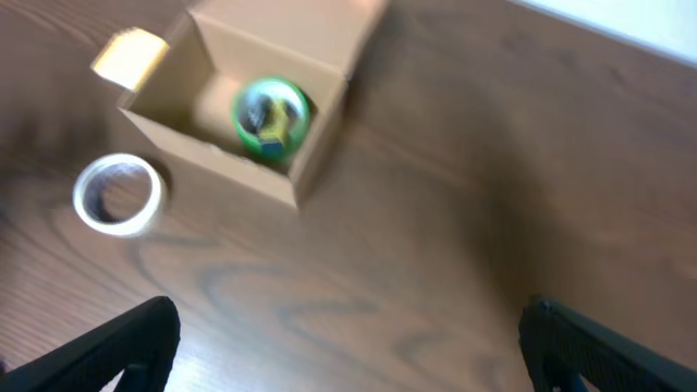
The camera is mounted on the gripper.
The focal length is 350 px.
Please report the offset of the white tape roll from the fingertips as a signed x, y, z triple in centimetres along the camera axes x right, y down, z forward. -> -27.5, -7.1, 32.9
